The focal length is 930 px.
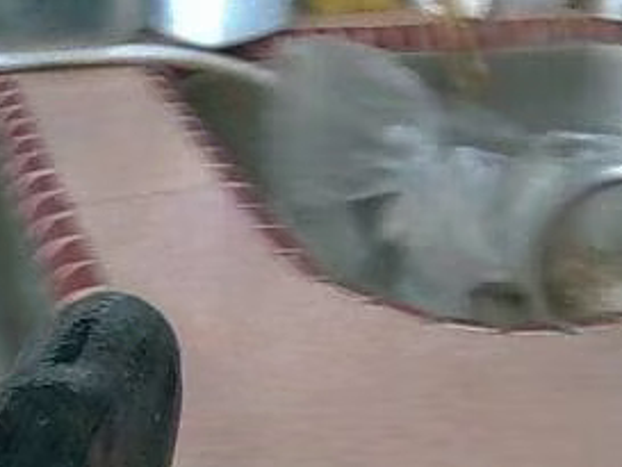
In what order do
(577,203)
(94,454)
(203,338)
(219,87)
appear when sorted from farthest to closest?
(577,203)
(219,87)
(203,338)
(94,454)

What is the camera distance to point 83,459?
71mm

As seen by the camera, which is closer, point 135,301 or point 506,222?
point 135,301

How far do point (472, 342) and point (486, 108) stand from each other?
0.39 m

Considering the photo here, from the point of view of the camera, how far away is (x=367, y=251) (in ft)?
1.81

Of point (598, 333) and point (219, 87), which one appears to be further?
point (219, 87)

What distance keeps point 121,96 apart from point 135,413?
39.0 centimetres

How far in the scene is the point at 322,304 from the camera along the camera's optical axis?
0.29m

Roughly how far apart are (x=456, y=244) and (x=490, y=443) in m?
0.33

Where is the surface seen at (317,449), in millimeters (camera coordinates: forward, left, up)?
(231, -2, -55)

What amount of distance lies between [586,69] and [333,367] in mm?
470

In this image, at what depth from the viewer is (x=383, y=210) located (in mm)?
562

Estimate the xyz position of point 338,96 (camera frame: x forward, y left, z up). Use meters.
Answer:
(0.550, -0.017, 0.081)

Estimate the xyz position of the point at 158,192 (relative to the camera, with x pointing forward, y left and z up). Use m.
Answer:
(0.365, 0.060, 0.016)

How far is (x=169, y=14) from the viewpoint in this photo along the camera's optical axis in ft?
1.75

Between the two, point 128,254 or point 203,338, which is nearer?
point 203,338

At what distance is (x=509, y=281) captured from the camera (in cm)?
54.8

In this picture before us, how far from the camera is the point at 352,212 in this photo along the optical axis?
1.817ft

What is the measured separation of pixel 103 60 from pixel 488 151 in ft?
0.90

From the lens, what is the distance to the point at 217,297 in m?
0.30

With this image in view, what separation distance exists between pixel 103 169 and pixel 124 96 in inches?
3.42

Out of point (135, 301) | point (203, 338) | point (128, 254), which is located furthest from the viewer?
point (128, 254)

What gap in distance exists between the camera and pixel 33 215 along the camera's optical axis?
0.35 m
